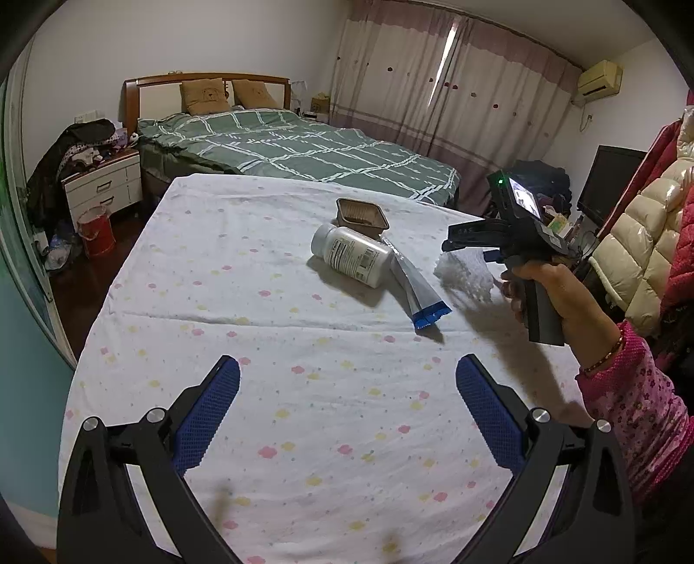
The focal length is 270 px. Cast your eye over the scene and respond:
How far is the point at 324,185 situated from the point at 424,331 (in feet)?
0.99

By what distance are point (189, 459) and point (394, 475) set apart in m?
0.14

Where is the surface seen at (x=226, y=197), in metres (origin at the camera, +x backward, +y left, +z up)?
(-0.358, 0.178, 0.133)

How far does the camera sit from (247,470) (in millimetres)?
129

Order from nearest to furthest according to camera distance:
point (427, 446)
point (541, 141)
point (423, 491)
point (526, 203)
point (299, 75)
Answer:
point (423, 491) → point (427, 446) → point (526, 203) → point (541, 141) → point (299, 75)

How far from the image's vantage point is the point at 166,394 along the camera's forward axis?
0.15 meters

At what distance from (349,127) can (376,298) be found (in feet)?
11.13

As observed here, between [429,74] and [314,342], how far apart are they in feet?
11.09

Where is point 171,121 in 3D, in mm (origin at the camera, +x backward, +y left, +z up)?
(-1392, 1305, 1232)

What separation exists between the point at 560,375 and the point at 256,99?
2842 mm

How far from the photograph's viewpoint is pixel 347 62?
2537mm

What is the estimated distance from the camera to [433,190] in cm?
123.3

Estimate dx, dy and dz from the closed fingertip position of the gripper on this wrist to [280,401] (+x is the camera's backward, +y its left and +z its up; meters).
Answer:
(-0.043, 0.046, -0.048)

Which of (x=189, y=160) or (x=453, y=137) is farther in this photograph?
(x=453, y=137)

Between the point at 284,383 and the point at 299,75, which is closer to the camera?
the point at 284,383

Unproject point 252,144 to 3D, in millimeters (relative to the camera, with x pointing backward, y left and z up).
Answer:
(-1291, 525, 796)

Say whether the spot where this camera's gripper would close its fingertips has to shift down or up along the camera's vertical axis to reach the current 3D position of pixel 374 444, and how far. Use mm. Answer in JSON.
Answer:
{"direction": "down", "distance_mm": 77}

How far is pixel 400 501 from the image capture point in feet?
0.43

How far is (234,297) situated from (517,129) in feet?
10.80

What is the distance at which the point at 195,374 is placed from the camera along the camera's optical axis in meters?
0.17

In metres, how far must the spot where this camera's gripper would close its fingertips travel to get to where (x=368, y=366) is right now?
0.09

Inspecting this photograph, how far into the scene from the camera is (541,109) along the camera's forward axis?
1874 mm

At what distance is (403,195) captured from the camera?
104.2cm

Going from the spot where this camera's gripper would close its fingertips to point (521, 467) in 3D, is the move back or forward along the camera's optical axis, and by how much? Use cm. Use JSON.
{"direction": "back", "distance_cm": 8.3}

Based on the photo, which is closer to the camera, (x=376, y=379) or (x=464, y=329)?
(x=376, y=379)

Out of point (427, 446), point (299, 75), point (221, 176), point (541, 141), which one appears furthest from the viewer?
point (299, 75)

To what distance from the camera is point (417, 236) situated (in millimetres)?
420
